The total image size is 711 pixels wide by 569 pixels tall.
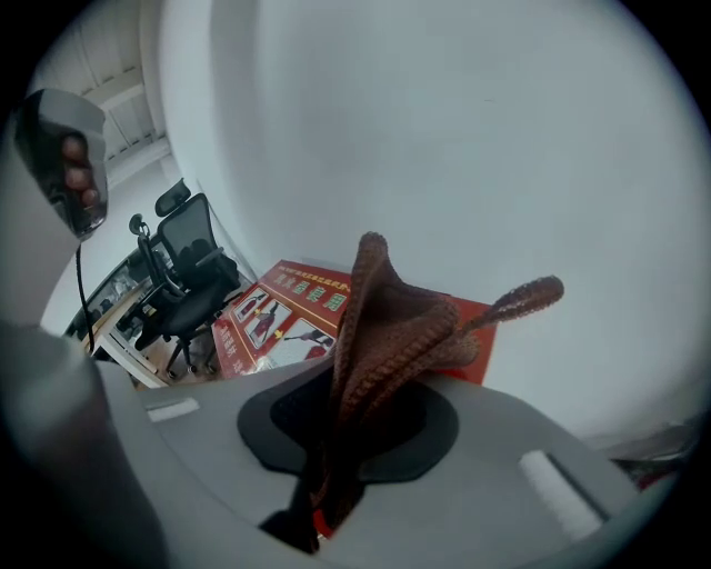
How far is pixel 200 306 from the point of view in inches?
25.51

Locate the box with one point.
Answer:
(279,306)

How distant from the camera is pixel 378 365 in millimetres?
69

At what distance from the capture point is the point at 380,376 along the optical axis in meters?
0.069

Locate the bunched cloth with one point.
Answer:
(390, 321)

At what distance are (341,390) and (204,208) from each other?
110.8 centimetres

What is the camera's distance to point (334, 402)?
7.7 centimetres

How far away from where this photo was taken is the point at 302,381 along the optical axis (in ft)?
0.228

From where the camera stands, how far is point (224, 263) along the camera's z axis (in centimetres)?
78.3

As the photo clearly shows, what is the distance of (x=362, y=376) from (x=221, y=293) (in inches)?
38.15

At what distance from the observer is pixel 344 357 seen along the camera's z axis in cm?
7.8

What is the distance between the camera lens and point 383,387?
0.228 feet

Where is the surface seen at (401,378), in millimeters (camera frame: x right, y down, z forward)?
(21, 44, 70)

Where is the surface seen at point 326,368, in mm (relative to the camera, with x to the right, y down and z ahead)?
(-15, 46, 82)
